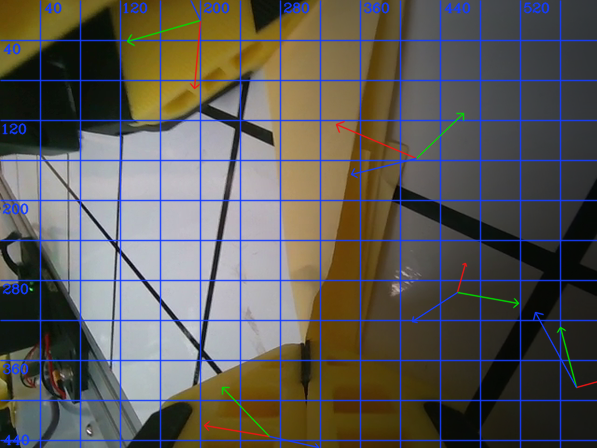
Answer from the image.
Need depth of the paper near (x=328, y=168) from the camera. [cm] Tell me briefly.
Approximately 9.7 centimetres.
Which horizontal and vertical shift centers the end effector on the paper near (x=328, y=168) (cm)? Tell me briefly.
Slide 0.6 centimetres right and 4.3 centimetres up.
